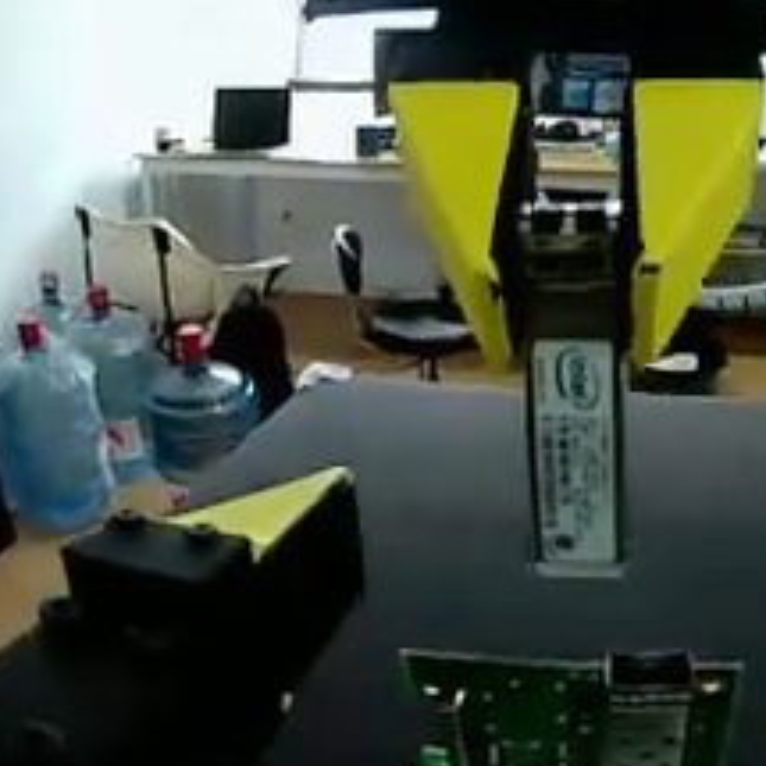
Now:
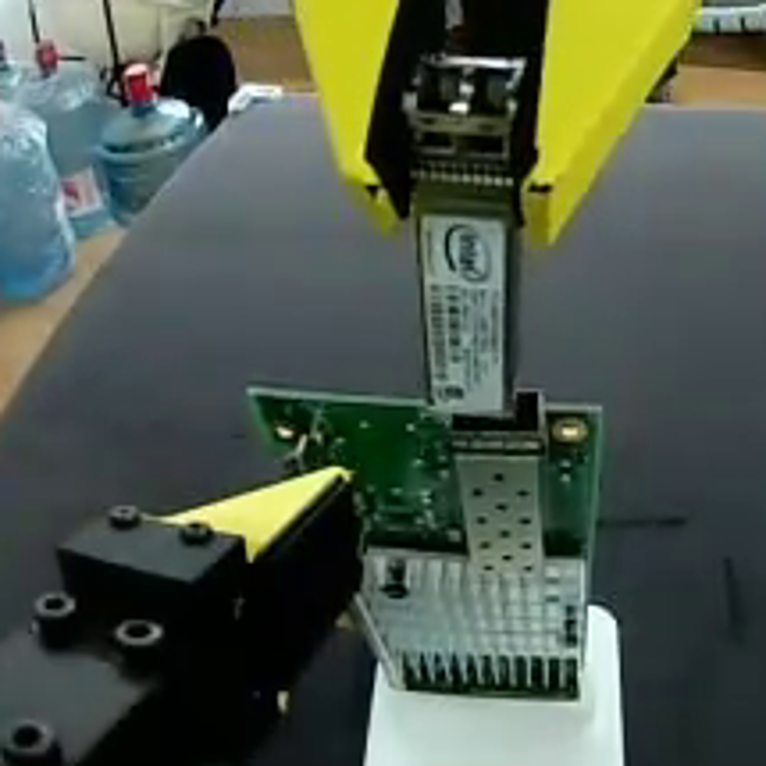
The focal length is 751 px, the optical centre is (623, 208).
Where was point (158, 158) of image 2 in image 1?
[207, 419]
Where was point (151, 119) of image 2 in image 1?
[202, 380]
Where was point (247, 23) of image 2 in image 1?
[300, 298]
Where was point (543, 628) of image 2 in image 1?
out of view
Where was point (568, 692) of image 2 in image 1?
out of view
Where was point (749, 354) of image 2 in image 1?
out of view
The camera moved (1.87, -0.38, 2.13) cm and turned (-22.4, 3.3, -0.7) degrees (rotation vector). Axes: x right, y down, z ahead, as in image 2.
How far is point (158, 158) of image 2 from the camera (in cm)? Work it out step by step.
In image 1: (207, 419)
Lens distortion: too large to triangulate
Depth: about 128.5 cm
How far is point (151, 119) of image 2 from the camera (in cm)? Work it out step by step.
In image 1: (202, 380)
Lens distortion: too large to triangulate
Depth: about 130.1 cm
